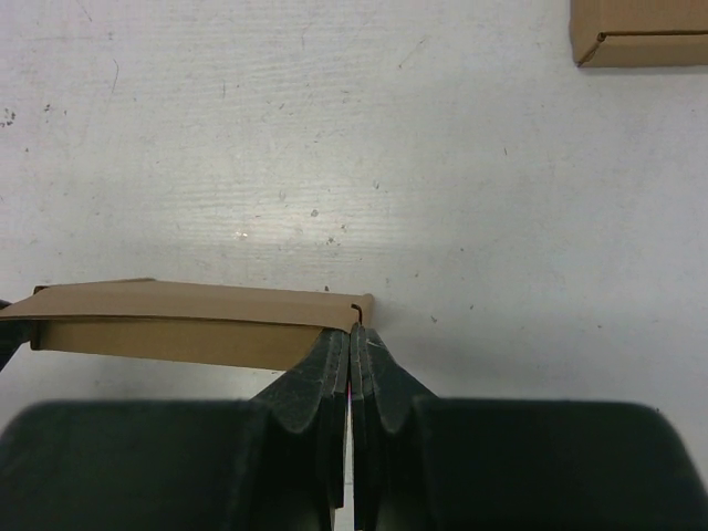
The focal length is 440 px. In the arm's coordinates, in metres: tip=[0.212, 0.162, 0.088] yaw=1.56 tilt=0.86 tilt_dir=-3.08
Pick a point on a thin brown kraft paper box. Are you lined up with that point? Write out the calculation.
Thin brown kraft paper box: at (146, 318)
Spot straight below the gripper: (359, 297)
Gap right in the picture ≈ -0.076 m
Gap up in the picture ≈ -0.002 m
Picture right, in the arm's axes = (cos(yaw), sin(yaw)) = (cos(1.56), sin(1.56)) = (0.011, 1.000)
Picture up, in the arm's axes = (-sin(yaw), cos(yaw)) = (-1.000, 0.011)
Move = gap right × picture right + gap up × picture up = -0.076 × (0.011, 1.000) + (-0.002) × (-1.000, 0.011) = (0.001, -0.076) m
Goal = tip + move = (0.212, 0.162) + (0.001, -0.076) = (0.213, 0.086) m
Length of the move = √(0.001² + (-0.076)²) = 0.076 m
Lined up (within 0.02 m)? 0.076 ≥ 0.02, so no
